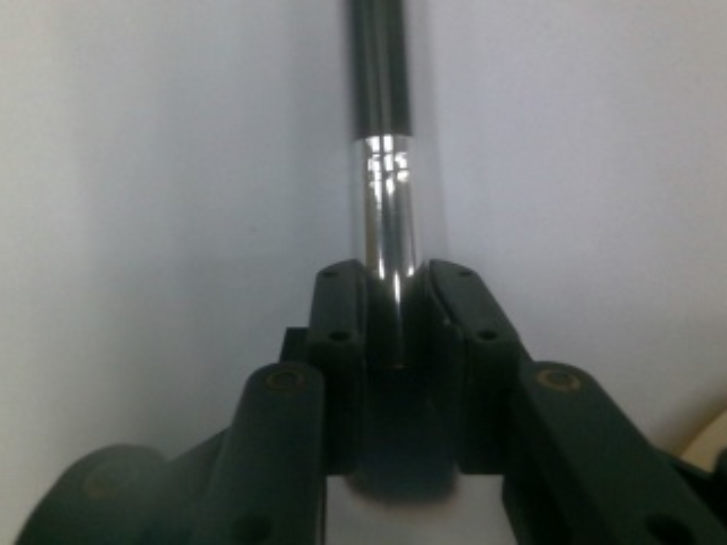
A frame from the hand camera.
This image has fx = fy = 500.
Query: Q: distance between the surface at 248,412 and the surface at 194,94? Measure in mm. Format: JSON
Result: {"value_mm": 77}
Query: How much farther than the surface at 475,416 is the surface at 194,94 from the camera? Measure in mm. Format: JSON
Result: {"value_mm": 34}
Query: From the camera's viewpoint, is the surface at 646,482 closer in than the surface at 105,185? Format: JSON
Result: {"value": true}
Query: From the camera, how far is the surface at 496,391? Measure in mm. Format: JSON
Result: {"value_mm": 71}
Query: Depth check: which is nearer the camera, the surface at 248,412 or the surface at 42,344? Format: JSON
Result: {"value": "surface at 248,412"}
